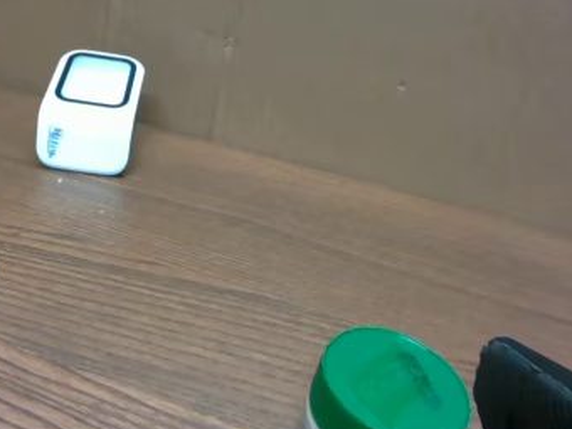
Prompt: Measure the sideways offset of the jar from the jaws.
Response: 2.7 in to the right

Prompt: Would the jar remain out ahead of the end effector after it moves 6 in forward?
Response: No

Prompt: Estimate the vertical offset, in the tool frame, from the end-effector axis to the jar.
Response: 4.3 in down

